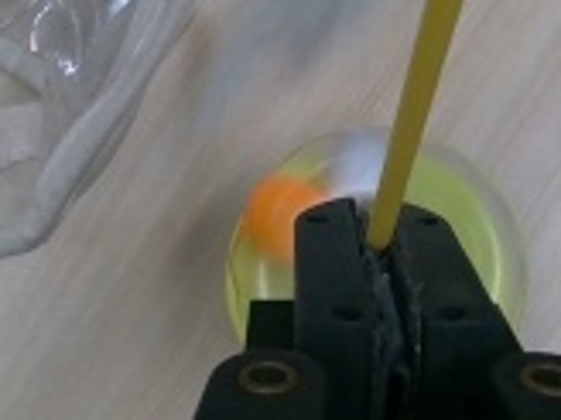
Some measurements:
What distance is the point at (183, 220) from the camera at, in cm? Number only.
26.8
Depth estimate for the point at (265, 5), please. Measure in cm. Number only.
28.0
How far is the point at (165, 100) from where the picture was taken, in cm? Number only.
27.4
So how far away from us is the point at (357, 5) in this picture, in cm? Number only.
28.1
distance camera the point at (213, 56)
Measure in cm. Number only.
27.7
how far is it the point at (265, 5) to the point at (183, 220)
Measure in cm. Number only.
8.7
Please identify which of the point at (128, 203) and the point at (384, 408) is nearest the camera.
point at (384, 408)
Tell me the distance between the point at (357, 5) and the point at (384, 408). Measure in cm. Number only.
21.7
